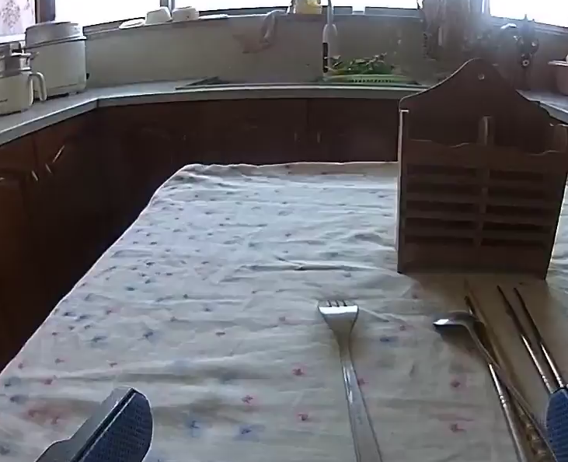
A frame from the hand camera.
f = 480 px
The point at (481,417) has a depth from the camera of 24 cm.
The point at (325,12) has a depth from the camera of 175 cm.
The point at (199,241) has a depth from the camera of 48 cm.
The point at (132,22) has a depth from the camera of 195 cm.
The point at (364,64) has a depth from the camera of 151 cm.
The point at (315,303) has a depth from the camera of 36 cm.
